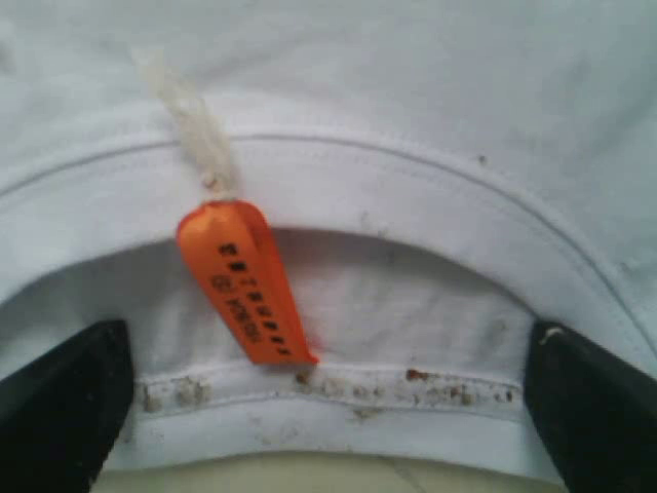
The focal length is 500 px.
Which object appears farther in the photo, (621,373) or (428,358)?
(428,358)

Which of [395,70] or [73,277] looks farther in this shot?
[73,277]

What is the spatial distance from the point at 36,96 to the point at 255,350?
0.07 metres

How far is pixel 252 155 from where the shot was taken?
96 millimetres

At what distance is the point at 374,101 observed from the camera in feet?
0.30

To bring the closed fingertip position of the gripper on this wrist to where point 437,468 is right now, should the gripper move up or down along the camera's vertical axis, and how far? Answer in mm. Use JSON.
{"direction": "down", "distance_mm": 31}

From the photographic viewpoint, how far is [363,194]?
0.327 ft

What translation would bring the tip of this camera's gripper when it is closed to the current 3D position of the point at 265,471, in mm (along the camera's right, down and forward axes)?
(-18, 33, 13)

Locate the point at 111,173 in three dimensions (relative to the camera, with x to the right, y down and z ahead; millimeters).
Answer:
(-41, -10, 98)

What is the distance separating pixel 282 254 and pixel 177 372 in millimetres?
41

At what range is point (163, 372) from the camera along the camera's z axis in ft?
0.40

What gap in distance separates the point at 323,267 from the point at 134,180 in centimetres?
4.3

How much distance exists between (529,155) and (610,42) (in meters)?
0.02

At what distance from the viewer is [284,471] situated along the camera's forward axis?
133mm

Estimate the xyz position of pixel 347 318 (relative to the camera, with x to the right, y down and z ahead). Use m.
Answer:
(0.005, 0.022, 0.115)

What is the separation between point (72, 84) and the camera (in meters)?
0.09

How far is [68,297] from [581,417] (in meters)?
0.11

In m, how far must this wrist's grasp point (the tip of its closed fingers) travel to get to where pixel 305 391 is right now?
0.01

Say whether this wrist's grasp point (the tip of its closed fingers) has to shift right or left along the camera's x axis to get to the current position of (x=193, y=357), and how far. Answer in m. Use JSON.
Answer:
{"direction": "left", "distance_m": 0.034}

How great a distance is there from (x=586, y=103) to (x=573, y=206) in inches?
0.78

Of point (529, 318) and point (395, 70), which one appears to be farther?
point (529, 318)

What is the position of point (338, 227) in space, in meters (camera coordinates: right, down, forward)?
(0.002, 0.001, 0.101)

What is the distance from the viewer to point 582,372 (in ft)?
0.32

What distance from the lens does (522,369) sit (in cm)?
11.8

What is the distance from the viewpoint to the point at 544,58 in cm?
8.9
